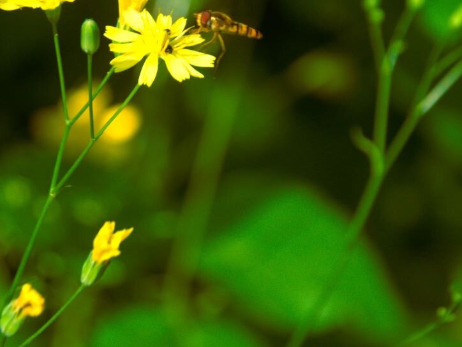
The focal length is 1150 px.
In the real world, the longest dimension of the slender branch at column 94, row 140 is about 0.7 inches.
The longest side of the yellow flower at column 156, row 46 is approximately 0.6 inches.
